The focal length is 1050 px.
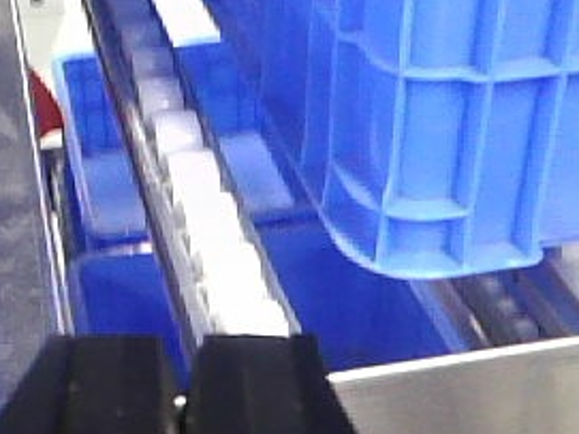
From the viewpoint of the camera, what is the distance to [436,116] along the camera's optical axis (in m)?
0.375

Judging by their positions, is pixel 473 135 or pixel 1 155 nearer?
pixel 473 135

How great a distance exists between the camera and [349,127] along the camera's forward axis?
40.3 centimetres

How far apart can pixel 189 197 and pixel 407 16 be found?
4.65 inches

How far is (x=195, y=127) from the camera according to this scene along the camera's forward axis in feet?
1.519

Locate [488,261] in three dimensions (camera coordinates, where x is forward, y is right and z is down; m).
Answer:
(0.404, 0.072, 0.016)

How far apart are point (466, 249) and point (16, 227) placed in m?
0.167

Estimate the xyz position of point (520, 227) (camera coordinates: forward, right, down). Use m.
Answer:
(0.405, 0.084, 0.003)

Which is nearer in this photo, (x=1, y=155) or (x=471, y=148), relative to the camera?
(x=471, y=148)

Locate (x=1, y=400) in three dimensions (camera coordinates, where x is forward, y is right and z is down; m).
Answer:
(0.326, -0.089, 0.057)

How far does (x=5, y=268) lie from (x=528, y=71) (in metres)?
0.193

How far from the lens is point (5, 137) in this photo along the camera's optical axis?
44.6cm

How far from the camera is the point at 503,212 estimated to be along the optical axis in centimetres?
40.3

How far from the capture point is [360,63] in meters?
0.386

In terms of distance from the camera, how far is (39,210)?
0.405 meters

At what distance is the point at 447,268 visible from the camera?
1.322 feet

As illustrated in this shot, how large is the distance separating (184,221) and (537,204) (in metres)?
0.128

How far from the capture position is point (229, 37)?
1.911 feet

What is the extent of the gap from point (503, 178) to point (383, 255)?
51mm

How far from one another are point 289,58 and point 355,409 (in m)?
0.180
